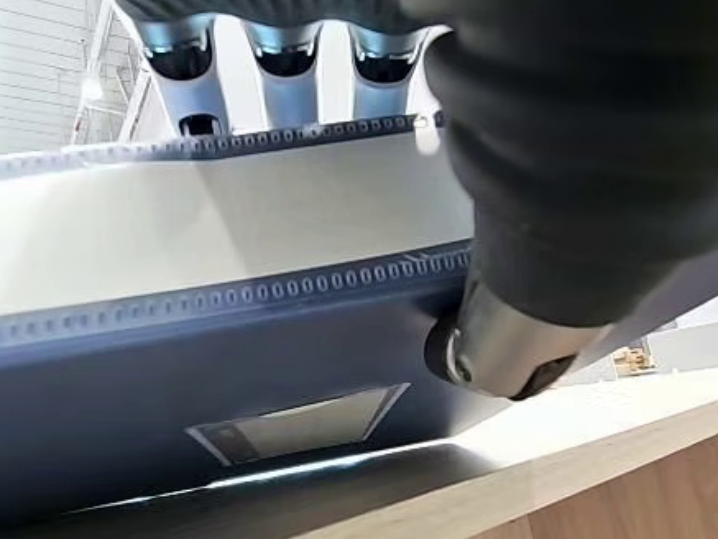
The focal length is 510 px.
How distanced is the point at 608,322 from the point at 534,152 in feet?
0.13

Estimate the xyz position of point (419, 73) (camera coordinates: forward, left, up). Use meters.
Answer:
(0.126, -0.014, 0.046)

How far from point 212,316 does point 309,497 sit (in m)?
0.09

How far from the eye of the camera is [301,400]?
0.428 ft

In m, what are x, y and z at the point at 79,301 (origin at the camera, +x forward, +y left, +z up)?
(0.090, 0.050, -0.006)

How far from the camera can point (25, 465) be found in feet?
0.39

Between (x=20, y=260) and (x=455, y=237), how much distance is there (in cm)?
8.4

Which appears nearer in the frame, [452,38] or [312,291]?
[452,38]

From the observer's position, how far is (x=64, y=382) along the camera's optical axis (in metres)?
0.09

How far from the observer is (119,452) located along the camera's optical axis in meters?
0.13

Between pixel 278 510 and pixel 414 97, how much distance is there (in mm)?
120

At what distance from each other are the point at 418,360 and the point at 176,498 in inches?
4.67

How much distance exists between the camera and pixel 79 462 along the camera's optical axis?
12.8 cm

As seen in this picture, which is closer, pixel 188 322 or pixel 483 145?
pixel 483 145

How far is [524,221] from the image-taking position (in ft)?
0.23

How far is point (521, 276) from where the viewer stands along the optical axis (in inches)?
3.19

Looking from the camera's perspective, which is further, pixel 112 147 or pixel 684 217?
pixel 112 147

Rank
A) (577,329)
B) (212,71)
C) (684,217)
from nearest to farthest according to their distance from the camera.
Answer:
(684,217)
(577,329)
(212,71)

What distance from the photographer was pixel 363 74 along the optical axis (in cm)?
12.4

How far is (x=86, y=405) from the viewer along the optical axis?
9.4 cm

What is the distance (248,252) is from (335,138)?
0.03 metres

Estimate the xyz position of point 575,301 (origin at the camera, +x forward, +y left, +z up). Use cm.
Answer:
(8.1, -3.3, -0.5)

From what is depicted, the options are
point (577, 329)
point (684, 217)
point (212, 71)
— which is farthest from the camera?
point (212, 71)
